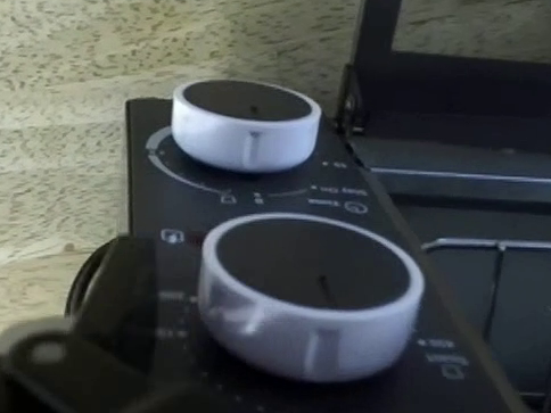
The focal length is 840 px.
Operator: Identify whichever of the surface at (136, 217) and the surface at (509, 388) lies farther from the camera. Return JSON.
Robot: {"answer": "surface at (136, 217)"}
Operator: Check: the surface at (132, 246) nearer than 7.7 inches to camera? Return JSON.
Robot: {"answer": true}
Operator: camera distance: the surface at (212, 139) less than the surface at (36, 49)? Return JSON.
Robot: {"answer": true}
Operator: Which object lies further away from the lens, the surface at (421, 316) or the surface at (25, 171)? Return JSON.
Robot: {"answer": "surface at (25, 171)"}
